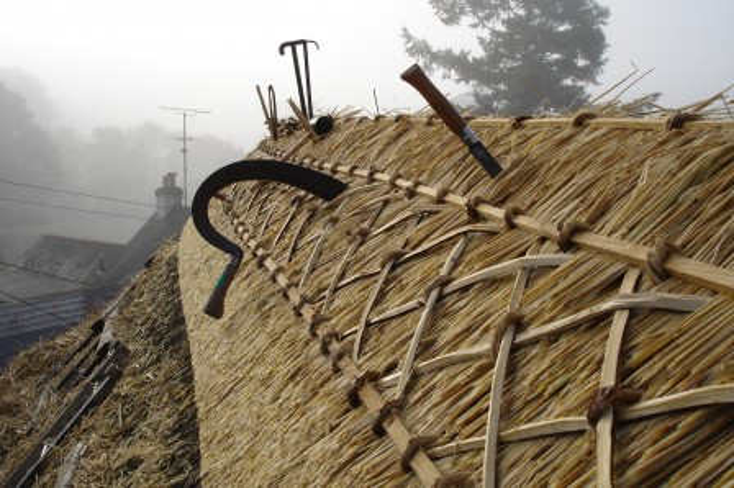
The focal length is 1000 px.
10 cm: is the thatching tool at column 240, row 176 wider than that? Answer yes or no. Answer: yes
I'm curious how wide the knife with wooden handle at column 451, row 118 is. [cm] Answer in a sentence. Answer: Edge to edge, the knife with wooden handle at column 451, row 118 spans 3.0 cm.
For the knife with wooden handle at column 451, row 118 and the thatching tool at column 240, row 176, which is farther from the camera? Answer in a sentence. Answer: Comparing how far the knife with wooden handle at column 451, row 118 and the thatching tool at column 240, row 176 are from the camera, the farther is the thatching tool.
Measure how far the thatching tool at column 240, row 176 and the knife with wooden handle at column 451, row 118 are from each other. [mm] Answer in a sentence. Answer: Between the thatching tool at column 240, row 176 and the knife with wooden handle at column 451, row 118, the distance is 720 mm.
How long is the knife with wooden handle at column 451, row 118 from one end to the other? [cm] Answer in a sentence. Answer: Lengthwise, the knife with wooden handle at column 451, row 118 comes in at around 25.9 cm.
